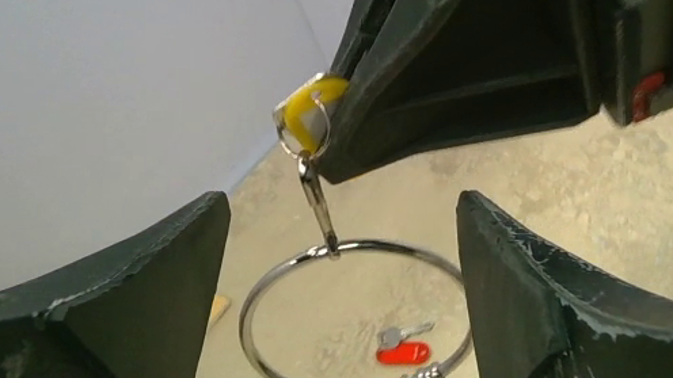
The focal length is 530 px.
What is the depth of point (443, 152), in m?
0.683
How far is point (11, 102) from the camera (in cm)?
56.6
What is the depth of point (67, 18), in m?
0.608
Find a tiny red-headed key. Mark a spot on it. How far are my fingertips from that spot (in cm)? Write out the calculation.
Where the fingertips would meet: at (341, 204), depth ≈ 14.8 cm
Tiny red-headed key: at (410, 354), depth ≈ 45.7 cm
Forward = object depth − fingertip depth = 45.7 − 14.8 = 30.9 cm
Right of the fingertips ≈ 4.3 cm
Down from the fingertips ≈ 18.3 cm
Straight-line distance = √(forward² + right² + down²) = √(30.9² + 4.3² + 18.3²) = 36.2 cm
